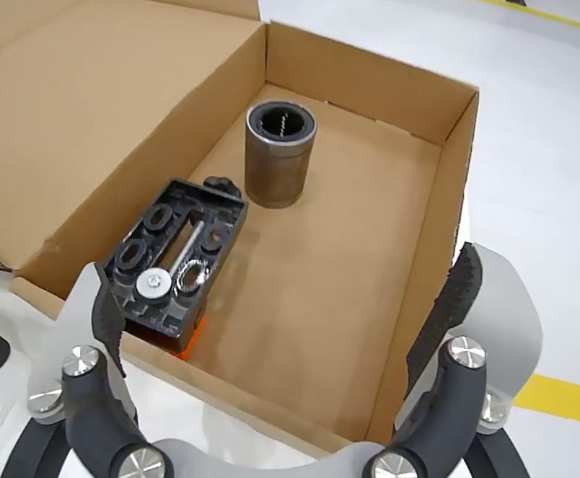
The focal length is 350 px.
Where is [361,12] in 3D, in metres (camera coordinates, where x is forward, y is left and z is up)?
(1.583, -0.316, 1.041)

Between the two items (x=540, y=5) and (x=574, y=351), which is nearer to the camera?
(x=574, y=351)

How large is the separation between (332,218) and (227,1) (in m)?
0.233

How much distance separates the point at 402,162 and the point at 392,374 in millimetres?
197

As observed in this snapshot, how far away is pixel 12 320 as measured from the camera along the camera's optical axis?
22.1 centimetres

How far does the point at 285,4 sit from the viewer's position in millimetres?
1581

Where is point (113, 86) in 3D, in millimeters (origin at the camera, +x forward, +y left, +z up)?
(258, 135, 114)

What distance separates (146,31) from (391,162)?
0.818ft

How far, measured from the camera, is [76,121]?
23.7 centimetres

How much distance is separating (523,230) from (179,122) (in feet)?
3.683

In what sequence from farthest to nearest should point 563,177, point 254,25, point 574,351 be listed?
point 563,177 → point 574,351 → point 254,25

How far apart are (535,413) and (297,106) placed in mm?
929

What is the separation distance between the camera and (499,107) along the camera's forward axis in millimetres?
1327

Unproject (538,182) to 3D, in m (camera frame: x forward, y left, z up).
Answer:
(1.148, -0.828, 0.186)

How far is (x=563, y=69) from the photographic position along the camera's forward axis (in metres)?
1.498

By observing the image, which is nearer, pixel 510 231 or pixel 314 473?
pixel 314 473

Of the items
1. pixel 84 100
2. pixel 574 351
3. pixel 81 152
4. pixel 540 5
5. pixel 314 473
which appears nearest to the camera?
pixel 314 473

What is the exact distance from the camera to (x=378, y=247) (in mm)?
273

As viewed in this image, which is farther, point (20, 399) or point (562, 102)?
point (562, 102)

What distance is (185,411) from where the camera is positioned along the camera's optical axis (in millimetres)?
203

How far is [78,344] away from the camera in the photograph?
0.085 metres

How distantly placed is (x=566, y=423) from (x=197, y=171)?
3.290 ft

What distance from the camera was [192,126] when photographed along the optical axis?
278mm
